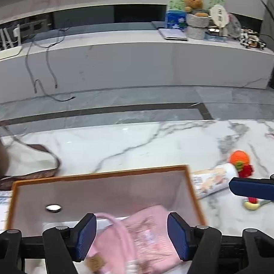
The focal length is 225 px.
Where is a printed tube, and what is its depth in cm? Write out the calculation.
Pixel: (214, 180)
Edges: (212, 167), (218, 191)
Apparent span = √((218 - 212)² + (191 - 167)²) = 25 px
Real span ≈ 4.2 cm
Distance = focal length · real span / apparent span = 225 · 4.2 / 25 = 37.8 cm
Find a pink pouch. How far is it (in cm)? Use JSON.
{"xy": [147, 243], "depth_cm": 28.1}
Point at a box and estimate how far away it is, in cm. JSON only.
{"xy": [99, 179], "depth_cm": 26.1}
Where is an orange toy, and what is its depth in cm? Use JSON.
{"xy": [240, 160], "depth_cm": 37.5}
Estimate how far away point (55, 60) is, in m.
1.124
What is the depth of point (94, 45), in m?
1.099
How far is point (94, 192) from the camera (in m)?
0.282
